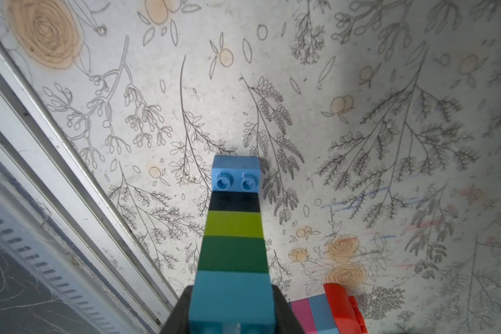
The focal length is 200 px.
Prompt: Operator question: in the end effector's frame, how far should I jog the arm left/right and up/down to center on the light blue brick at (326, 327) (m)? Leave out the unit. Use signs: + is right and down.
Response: [0.090, 0.116]

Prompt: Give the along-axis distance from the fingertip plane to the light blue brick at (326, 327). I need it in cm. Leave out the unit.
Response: 5.4

